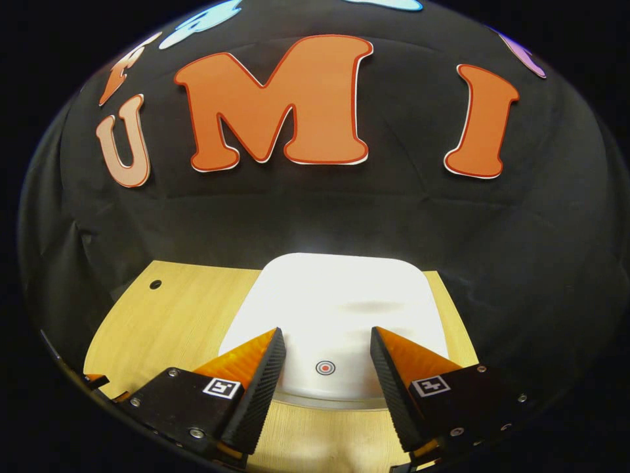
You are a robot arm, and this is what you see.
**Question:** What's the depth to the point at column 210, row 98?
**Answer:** Around 9.8 inches

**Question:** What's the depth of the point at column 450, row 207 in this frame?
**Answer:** Around 15.2 inches

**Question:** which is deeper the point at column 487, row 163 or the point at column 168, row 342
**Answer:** The point at column 168, row 342

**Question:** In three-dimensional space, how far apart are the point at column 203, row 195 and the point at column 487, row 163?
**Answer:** Around 23.8 inches

